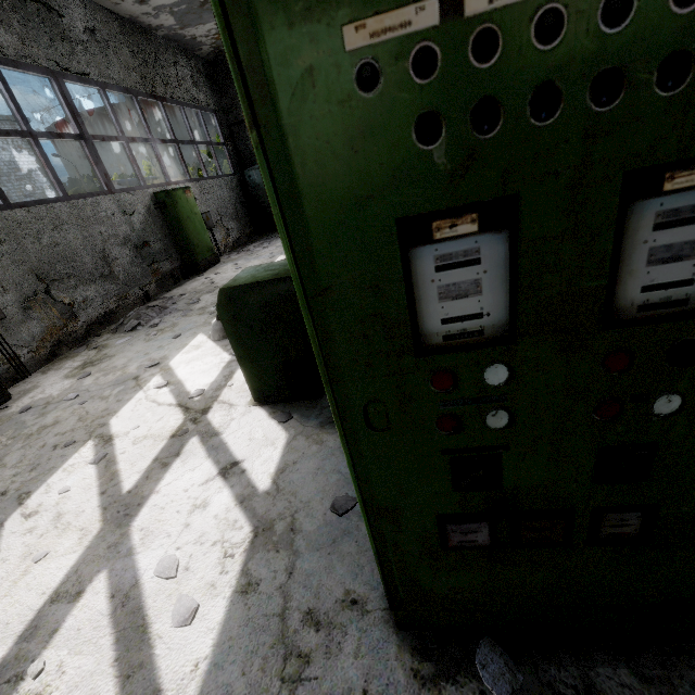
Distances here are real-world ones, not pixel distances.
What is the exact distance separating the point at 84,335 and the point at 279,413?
20.1 feet

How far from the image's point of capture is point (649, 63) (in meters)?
0.61

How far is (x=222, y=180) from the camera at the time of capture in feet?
46.3

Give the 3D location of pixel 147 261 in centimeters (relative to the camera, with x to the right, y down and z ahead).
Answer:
(-539, -232, 934)

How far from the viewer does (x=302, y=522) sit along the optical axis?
7.87 ft

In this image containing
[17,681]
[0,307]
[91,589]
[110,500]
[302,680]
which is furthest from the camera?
[0,307]

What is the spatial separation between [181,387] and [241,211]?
42.8ft

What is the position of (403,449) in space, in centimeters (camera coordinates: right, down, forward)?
(18, 33, 112)

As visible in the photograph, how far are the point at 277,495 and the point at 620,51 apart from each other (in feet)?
9.23

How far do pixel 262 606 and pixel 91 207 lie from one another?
361 inches

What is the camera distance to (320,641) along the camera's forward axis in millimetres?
1775

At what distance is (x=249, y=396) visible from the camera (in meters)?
3.97

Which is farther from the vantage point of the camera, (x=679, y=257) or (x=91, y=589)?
(x=91, y=589)

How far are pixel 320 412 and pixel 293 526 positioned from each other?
3.98 feet

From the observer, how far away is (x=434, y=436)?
3.54 feet

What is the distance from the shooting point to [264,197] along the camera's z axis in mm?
15438

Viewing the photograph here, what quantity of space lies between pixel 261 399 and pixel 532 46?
3.60 m

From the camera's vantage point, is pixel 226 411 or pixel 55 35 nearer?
pixel 226 411

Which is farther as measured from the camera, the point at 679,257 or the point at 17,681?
the point at 17,681

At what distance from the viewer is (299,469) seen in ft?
9.30

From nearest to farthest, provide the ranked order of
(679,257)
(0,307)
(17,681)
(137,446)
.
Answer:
(679,257), (17,681), (137,446), (0,307)

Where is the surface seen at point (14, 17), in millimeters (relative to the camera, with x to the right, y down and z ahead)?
(-6454, -6391, 6738)

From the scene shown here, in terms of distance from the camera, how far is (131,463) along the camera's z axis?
133 inches
